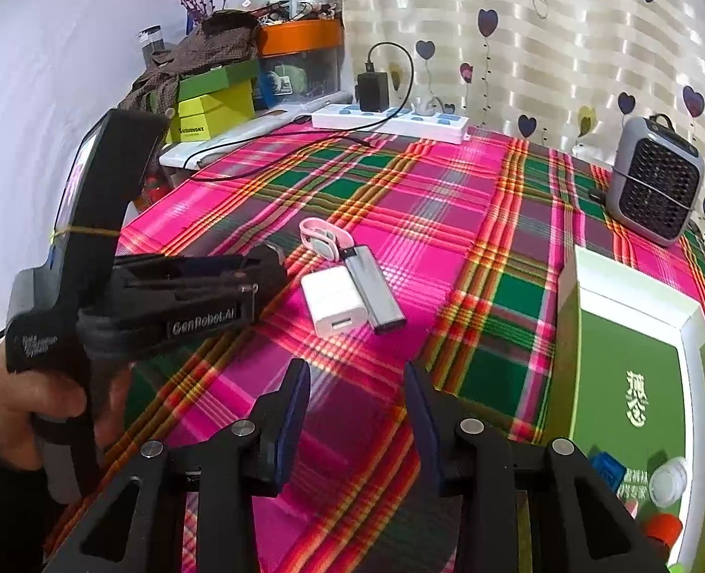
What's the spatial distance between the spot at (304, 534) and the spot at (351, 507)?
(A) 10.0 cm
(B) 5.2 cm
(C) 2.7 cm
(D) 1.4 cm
C
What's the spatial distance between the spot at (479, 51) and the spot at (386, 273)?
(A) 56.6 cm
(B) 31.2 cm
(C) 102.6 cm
A
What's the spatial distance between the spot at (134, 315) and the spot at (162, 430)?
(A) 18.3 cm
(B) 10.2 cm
B
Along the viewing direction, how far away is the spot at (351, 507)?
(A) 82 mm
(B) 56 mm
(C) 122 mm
C
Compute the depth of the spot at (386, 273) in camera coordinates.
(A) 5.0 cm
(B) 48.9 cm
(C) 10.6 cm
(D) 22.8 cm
D
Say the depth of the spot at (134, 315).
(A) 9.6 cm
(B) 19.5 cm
A
